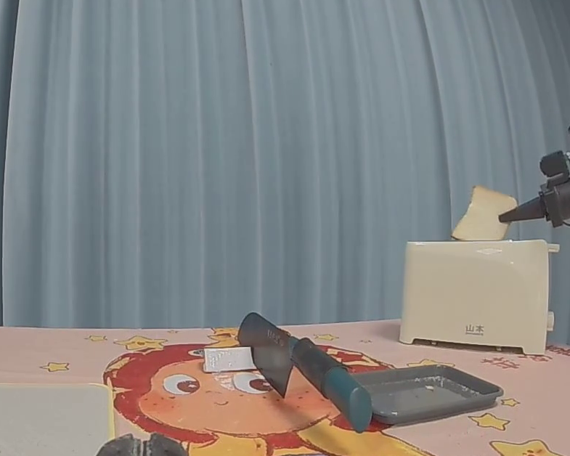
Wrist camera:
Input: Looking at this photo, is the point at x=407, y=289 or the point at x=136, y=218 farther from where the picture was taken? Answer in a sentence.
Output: The point at x=136, y=218 is the more distant one.
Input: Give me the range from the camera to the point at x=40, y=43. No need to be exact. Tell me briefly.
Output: 0.99 m or so.
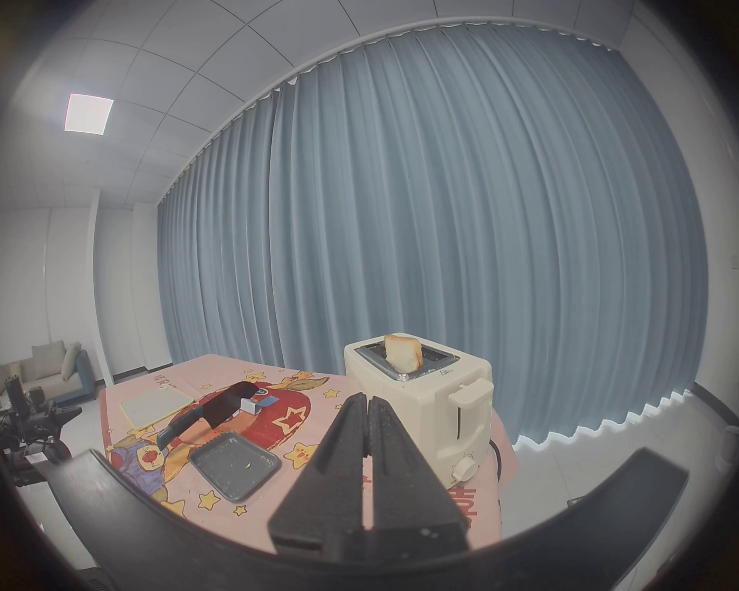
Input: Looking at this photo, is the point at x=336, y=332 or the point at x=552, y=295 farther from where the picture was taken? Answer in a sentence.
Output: The point at x=336, y=332 is the more distant one.
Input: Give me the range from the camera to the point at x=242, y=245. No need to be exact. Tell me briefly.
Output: 1.36 m or so.
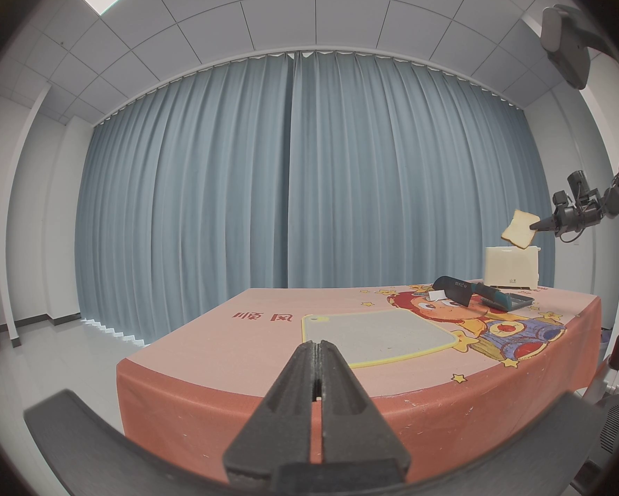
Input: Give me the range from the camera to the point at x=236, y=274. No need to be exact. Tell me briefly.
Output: 1.22 m or so.
